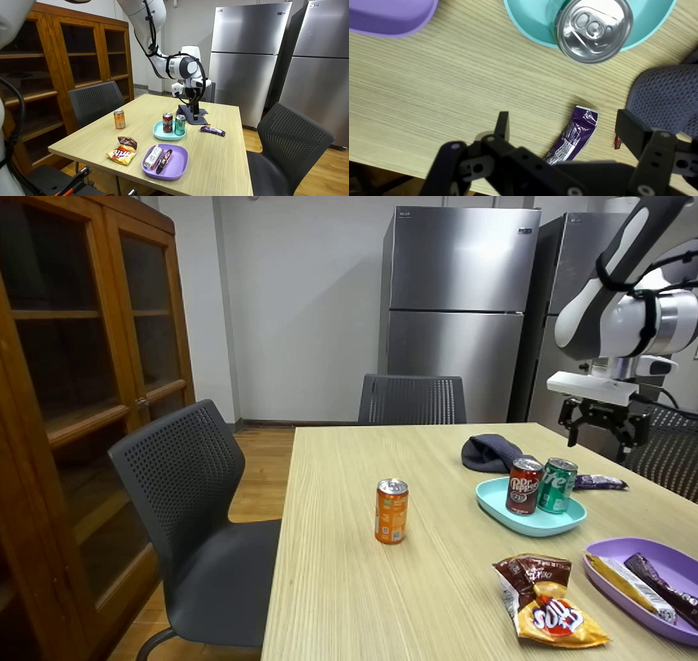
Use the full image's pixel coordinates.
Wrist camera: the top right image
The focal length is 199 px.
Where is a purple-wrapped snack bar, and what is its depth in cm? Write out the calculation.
Pixel: (575, 136)
Edge pixels: (563, 131), (585, 145)
Size in pixels = sqrt((585 - 563)**2 + (145 - 131)**2) = 26 px
Actual size ~ 3.9 cm
Distance = focal length * actual size / size in pixels = 199 * 3.9 / 26 = 29.9 cm
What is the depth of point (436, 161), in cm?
9.3
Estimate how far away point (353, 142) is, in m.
0.32
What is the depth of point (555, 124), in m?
0.31
